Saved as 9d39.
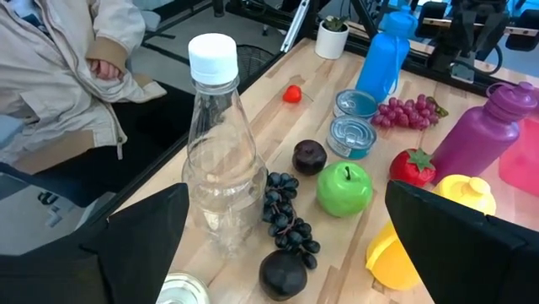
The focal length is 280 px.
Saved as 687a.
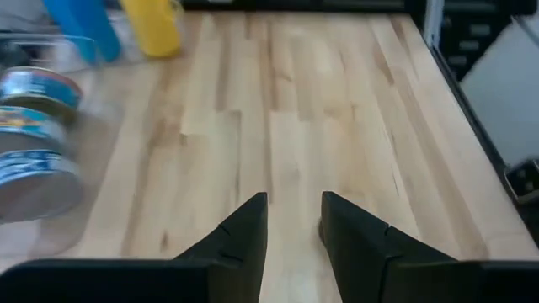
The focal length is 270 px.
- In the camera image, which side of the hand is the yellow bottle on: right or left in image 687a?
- Left
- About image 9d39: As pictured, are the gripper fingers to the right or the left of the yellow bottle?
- Left
